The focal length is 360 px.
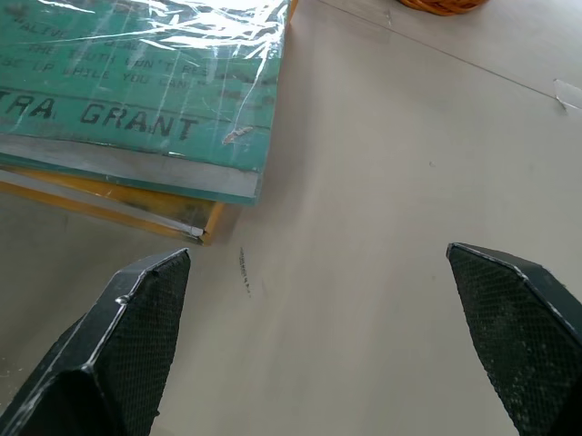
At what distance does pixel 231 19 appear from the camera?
8.20 inches

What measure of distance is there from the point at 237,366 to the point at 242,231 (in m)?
0.07

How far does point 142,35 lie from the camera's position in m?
0.19

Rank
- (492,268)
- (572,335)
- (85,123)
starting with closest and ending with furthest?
(572,335) → (492,268) → (85,123)

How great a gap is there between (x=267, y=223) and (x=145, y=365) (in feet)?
0.40

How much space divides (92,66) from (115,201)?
0.232 ft

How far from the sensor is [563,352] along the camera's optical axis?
2.36 inches

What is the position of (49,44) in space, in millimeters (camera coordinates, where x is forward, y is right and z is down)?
(174, -117, -85)

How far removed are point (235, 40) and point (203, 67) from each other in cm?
3.0

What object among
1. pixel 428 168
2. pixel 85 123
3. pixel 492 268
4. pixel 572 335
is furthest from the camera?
pixel 428 168

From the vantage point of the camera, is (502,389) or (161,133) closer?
(502,389)

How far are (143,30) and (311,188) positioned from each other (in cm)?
12.4

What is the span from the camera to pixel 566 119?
0.976 feet

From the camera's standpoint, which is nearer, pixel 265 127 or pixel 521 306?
pixel 521 306

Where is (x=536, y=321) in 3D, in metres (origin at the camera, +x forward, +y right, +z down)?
(0.066, 0.047, 0.019)

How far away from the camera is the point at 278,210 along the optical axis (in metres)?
0.19

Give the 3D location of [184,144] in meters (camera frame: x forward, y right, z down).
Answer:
(0.160, -0.046, -0.032)

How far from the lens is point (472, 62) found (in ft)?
1.03

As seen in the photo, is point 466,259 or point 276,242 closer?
point 466,259

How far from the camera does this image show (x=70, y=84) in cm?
16.4

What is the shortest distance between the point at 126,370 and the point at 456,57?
1.152 feet

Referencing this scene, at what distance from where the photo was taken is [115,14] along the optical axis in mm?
190

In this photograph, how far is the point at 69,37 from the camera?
0.18 metres
